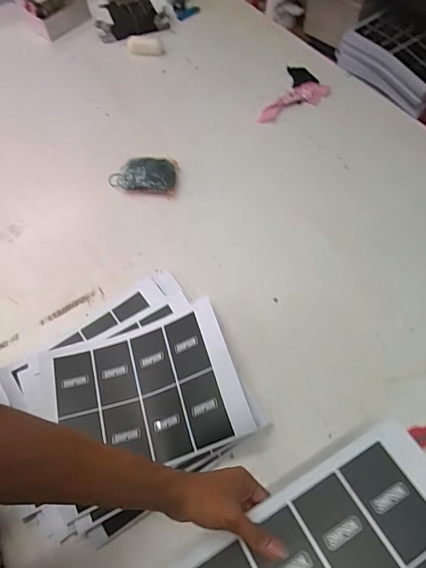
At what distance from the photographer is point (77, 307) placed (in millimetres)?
778

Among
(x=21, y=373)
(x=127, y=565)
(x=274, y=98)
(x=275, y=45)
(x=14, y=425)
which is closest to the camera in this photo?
(x=14, y=425)

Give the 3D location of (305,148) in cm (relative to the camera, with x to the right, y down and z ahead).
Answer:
(22.9, -33.5, 97.6)

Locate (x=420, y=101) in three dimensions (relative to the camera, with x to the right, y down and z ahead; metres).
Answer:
(0.880, -0.770, 1.668)

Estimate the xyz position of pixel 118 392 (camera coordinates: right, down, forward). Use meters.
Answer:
(-0.162, 0.186, 0.677)

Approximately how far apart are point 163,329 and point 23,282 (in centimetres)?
33.0

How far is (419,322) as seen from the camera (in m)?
0.761

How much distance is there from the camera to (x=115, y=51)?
1.205 meters

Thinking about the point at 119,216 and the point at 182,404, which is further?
the point at 119,216

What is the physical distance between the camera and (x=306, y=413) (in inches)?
27.38

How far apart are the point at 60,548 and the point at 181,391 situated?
28.8cm

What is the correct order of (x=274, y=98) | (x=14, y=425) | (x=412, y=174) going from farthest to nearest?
(x=274, y=98) → (x=412, y=174) → (x=14, y=425)

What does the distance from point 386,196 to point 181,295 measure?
518 millimetres

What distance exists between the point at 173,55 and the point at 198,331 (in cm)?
90.5

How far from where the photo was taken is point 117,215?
2.904 feet

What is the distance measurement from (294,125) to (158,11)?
0.576 meters

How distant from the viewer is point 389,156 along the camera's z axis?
0.915m

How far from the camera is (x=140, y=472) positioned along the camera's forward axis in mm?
404

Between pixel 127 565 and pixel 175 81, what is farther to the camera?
pixel 175 81

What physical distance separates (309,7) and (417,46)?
53.0 cm

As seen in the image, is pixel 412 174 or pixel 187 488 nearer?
pixel 187 488

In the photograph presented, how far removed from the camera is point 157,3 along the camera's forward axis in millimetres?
1175

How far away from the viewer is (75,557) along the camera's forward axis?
0.585 meters
